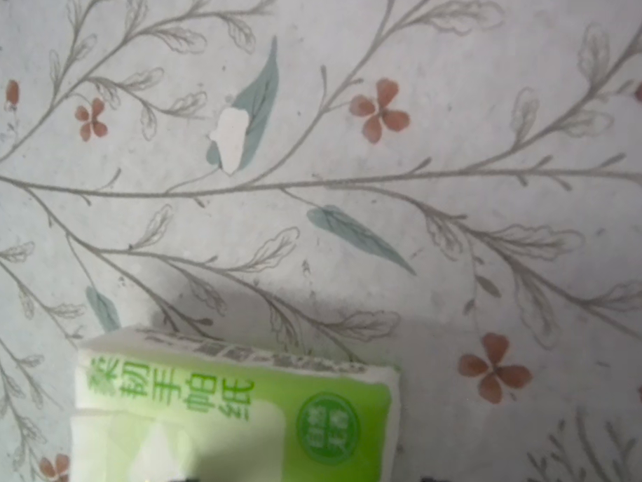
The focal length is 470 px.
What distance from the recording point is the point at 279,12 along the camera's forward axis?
4.89 inches

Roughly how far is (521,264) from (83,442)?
10.7cm

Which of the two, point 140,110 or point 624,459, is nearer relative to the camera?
point 624,459

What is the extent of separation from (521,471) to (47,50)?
172mm

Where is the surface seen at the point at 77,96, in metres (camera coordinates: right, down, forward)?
(-0.075, -0.041, 0.142)

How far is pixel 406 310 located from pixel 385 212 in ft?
0.075

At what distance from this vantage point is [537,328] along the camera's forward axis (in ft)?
0.352

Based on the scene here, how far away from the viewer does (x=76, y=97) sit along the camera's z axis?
0.142 meters

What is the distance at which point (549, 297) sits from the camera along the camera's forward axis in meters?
0.106

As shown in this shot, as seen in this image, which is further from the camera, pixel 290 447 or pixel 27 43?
pixel 27 43

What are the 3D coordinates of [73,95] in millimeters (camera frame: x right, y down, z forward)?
(-76, -42, 143)

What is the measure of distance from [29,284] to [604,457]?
0.163 meters

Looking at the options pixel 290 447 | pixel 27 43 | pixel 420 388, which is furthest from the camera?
pixel 27 43

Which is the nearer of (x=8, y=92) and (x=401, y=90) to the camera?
(x=401, y=90)

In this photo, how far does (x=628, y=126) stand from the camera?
102 millimetres

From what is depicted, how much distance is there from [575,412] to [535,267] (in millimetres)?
31

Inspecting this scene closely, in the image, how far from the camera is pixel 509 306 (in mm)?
109

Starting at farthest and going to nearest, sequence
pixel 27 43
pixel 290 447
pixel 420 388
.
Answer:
1. pixel 27 43
2. pixel 420 388
3. pixel 290 447

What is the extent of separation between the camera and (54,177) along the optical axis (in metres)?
0.145

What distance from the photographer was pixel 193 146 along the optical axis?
0.430ft

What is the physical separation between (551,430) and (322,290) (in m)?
0.060

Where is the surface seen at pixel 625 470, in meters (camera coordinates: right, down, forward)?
(0.065, 0.046, 0.102)

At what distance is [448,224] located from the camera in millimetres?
112
